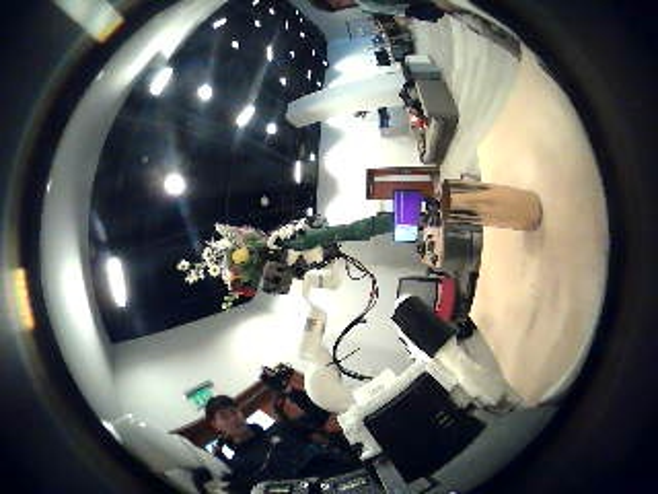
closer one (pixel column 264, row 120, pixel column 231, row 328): pixel column 231, row 328
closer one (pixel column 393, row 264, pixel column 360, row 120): pixel column 393, row 264
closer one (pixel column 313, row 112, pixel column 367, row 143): pixel column 313, row 112
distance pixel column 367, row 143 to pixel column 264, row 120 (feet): 9
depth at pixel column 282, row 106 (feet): 10
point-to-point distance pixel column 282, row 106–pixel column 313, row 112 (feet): 3
